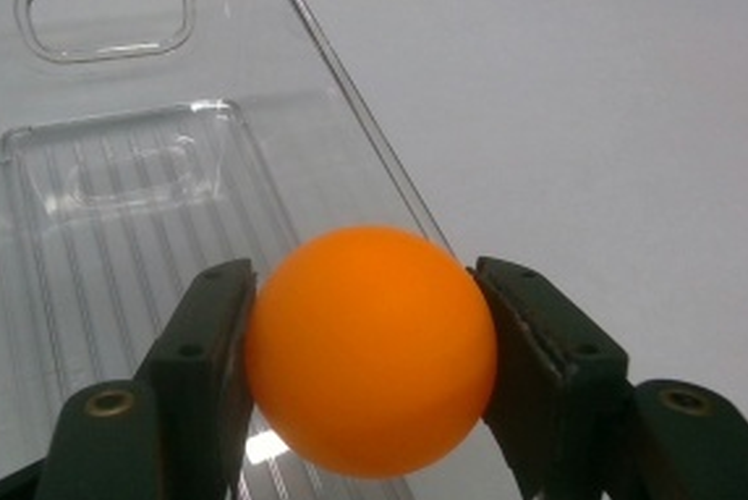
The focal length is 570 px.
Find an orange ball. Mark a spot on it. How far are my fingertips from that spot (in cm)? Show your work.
Where the fingertips would meet: at (360, 302), depth: about 11.2 cm
Orange ball: at (372, 341), depth: about 6.9 cm
Forward = object depth - fingertip depth = 6.9 - 11.2 = -4.3 cm
Right of the fingertips: about -0.3 cm
Down from the fingertips: about 0.2 cm
Distance = sqrt(forward^2 + right^2 + down^2) = sqrt((-4.3)^2 + (-0.3)^2 + 0.2^2) = 4.3 cm
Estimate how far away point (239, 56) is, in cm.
24.7
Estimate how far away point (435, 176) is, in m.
0.231
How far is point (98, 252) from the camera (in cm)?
18.8
